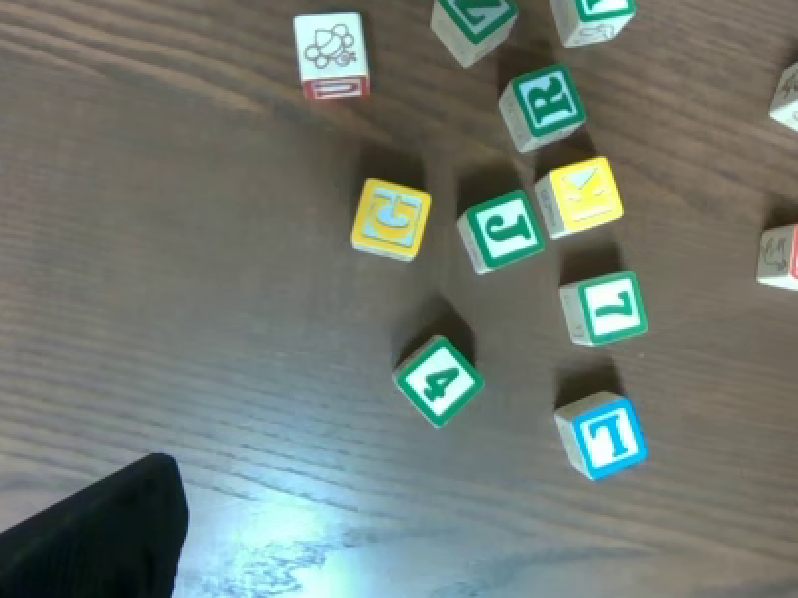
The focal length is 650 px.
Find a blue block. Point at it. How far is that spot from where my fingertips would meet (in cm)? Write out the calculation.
Where the fingertips would meet: at (483, 494), depth ≈ 9.5 cm
Blue block: at (602, 432), depth ≈ 29.7 cm
Ahead = object depth − fingertip depth = 29.7 − 9.5 = 20.2 cm
Right of the fingertips ≈ 5.3 cm
Down from the fingertips ≈ 4.3 cm
Total distance = √(ahead² + right² + down²) = √(20.2² + 5.3² + 4.3²) = 21.3 cm
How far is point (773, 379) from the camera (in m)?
0.347
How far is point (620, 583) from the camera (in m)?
0.324
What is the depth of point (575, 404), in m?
0.318
